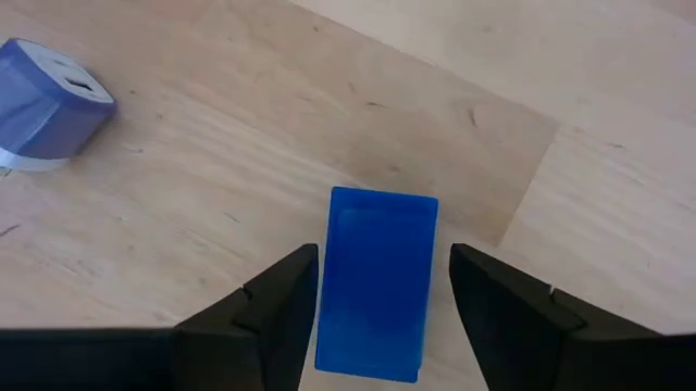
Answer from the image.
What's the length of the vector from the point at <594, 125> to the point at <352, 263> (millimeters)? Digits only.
96
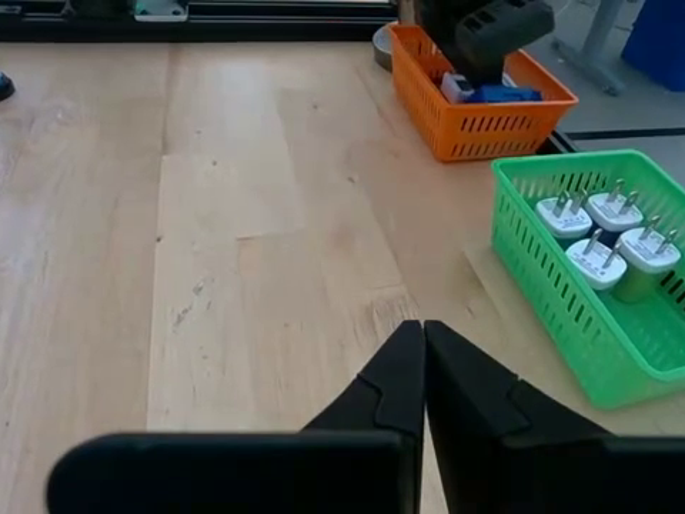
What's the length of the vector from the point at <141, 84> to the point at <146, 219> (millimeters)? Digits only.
192
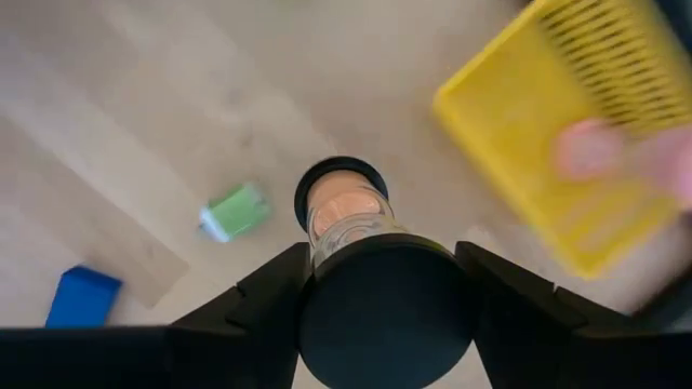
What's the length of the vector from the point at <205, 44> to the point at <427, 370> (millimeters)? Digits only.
226
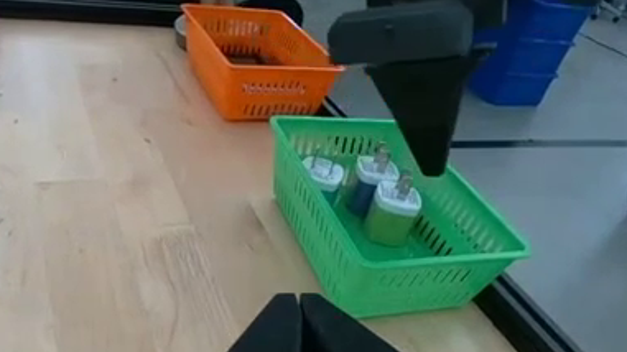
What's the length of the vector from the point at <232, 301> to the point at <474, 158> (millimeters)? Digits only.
2378
